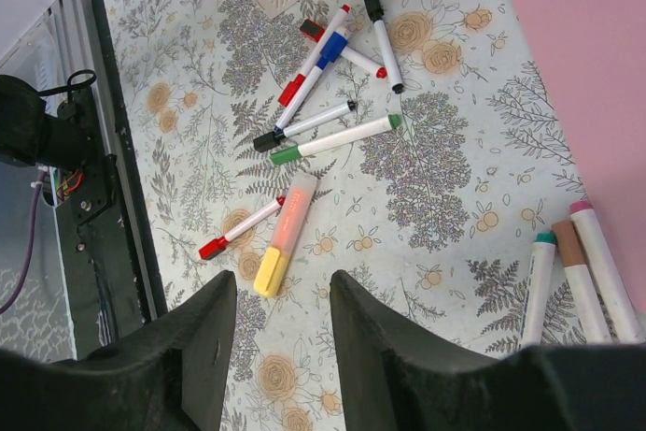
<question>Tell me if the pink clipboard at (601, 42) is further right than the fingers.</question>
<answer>yep</answer>
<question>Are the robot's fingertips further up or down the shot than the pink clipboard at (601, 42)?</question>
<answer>down</answer>
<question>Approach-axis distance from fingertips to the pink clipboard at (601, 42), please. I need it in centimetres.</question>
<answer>19.8</answer>
